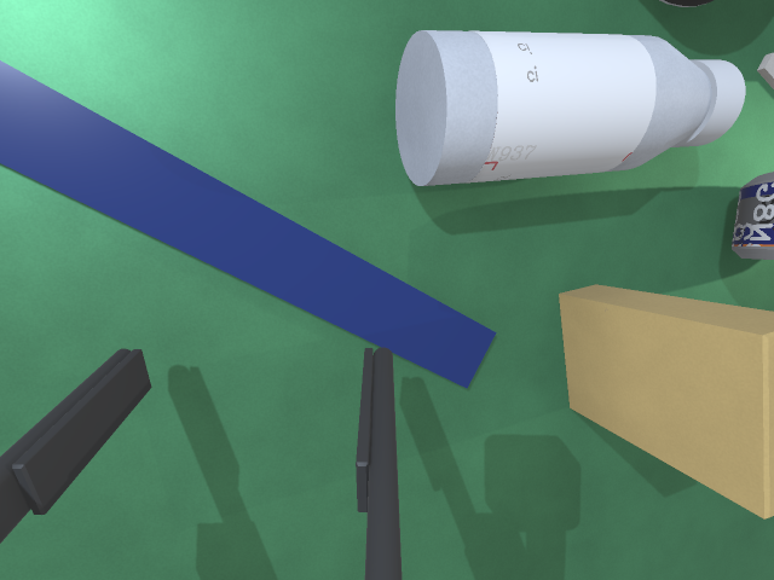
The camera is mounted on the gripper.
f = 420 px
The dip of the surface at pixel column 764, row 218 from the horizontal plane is 73°.
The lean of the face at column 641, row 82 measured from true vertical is 87°.
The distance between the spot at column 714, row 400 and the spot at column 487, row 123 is 10 centimetres.
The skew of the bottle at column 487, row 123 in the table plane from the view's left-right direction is 6°.
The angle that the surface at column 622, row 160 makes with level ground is 64°.
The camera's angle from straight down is 18°.
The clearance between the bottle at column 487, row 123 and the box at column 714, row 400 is 5 centimetres.
